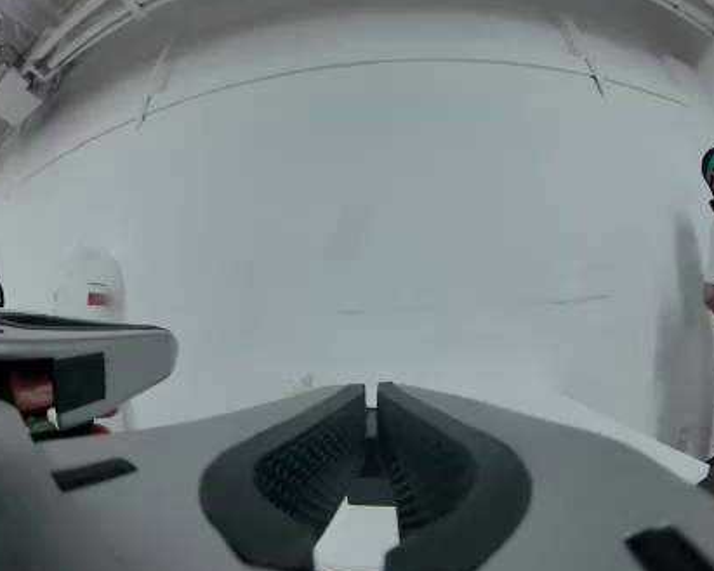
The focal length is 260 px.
distance camera the spot at pixel 506,106
0.831 m
Estimate how far from the lens the spot at pixel 593,308 is.
0.732 m
What distance separates the spot at pixel 515,268 from the camera?
0.790 m
If I'm looking through this camera, how far away is the spot at pixel 158,273?
0.989 m
